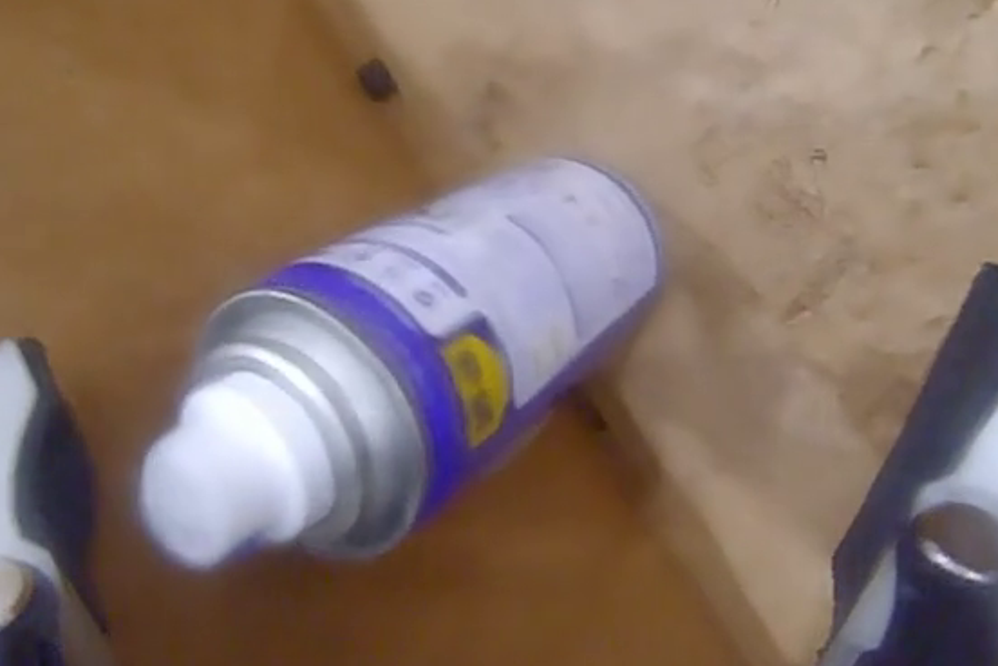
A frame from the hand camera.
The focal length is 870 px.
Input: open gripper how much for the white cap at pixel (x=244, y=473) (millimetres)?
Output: 25 millimetres
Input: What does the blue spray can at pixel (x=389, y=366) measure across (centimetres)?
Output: 4.1 centimetres
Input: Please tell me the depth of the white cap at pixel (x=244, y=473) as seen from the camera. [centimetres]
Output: 11.0 centimetres
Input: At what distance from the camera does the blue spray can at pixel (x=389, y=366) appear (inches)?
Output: 4.5 inches
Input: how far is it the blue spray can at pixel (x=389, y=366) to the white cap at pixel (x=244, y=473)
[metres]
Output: 0.022 metres
